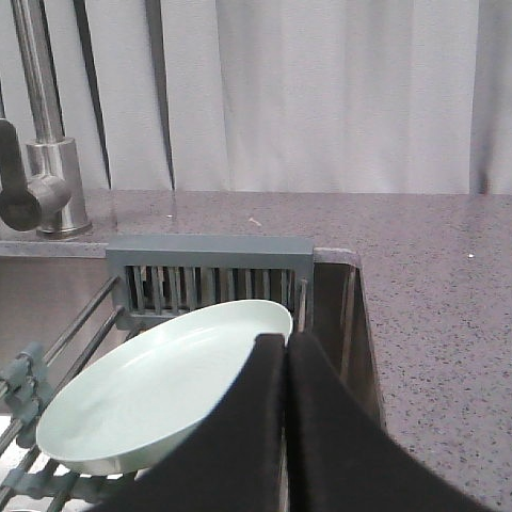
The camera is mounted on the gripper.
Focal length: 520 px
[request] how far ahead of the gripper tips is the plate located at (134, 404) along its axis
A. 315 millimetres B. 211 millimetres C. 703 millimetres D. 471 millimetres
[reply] B. 211 millimetres
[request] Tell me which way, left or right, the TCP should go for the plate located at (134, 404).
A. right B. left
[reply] B. left
